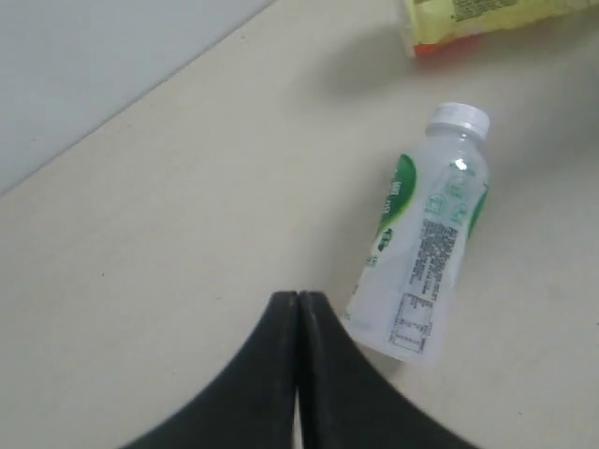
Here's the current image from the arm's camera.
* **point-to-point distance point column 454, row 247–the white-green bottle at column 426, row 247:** 1.9 cm
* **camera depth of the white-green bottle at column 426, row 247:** 28.7 cm
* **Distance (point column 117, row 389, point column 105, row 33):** 30.5 cm
